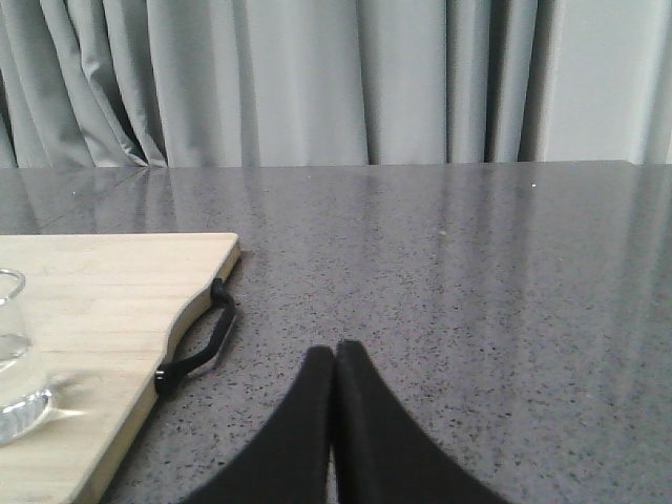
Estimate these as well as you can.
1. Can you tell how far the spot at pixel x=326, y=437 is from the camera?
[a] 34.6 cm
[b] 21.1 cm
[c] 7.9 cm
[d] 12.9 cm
[c]
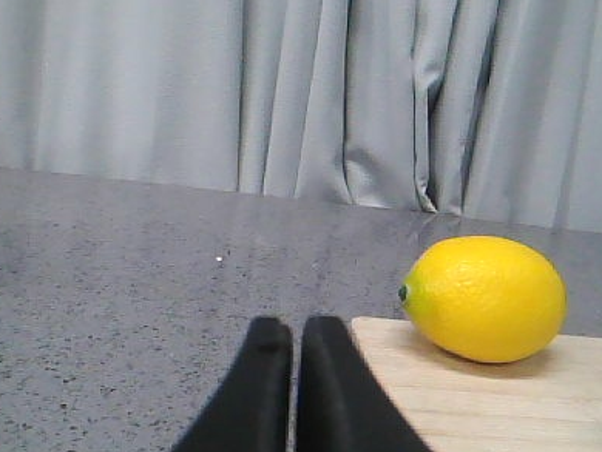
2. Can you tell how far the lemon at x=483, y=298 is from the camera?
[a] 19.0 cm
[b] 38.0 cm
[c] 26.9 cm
[b]
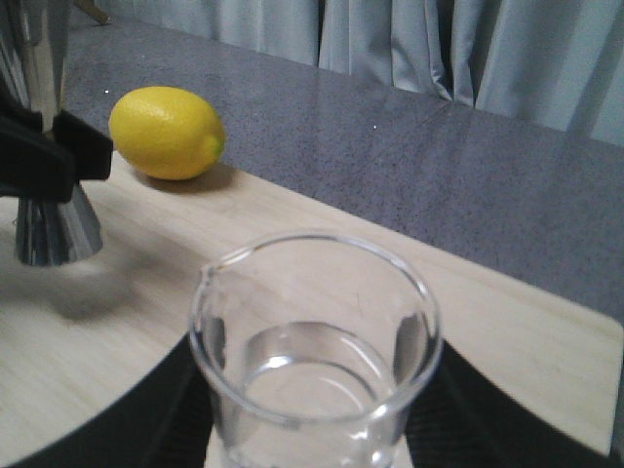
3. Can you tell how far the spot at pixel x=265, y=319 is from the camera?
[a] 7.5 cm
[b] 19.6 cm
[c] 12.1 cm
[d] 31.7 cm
[c]
